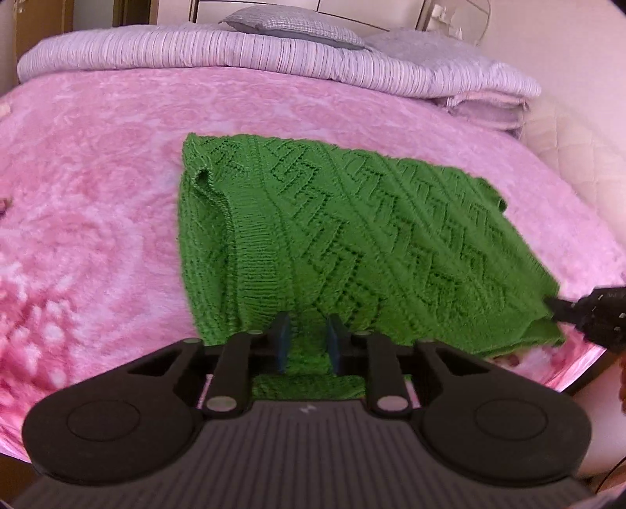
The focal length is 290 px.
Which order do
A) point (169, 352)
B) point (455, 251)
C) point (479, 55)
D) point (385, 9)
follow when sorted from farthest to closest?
point (385, 9)
point (479, 55)
point (455, 251)
point (169, 352)

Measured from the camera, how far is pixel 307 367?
0.143m

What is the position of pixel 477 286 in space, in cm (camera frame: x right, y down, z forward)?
(13.5, 2.4, 20.4)

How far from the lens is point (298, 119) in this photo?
18.76 inches

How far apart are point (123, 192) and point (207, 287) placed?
0.524 feet

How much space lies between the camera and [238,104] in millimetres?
477

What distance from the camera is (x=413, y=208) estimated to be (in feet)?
0.857

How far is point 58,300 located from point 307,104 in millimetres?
558

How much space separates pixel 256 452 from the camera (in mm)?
46

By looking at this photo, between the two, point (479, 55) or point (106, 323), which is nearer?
point (106, 323)

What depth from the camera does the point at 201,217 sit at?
212 mm

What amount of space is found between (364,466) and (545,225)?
585 mm

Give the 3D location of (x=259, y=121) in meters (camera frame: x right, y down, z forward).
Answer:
(-0.078, -0.218, 0.437)

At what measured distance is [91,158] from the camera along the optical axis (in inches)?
10.83

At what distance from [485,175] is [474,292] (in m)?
0.431

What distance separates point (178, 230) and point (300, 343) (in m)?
0.131

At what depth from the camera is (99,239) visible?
0.638ft

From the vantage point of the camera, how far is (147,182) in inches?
10.24

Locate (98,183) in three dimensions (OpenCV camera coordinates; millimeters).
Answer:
(-222, -76, 244)

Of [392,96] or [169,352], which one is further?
[392,96]

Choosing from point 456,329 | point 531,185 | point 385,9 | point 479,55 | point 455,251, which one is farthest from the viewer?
point 385,9

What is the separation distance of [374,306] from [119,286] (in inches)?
6.76

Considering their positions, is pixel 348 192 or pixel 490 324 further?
pixel 348 192
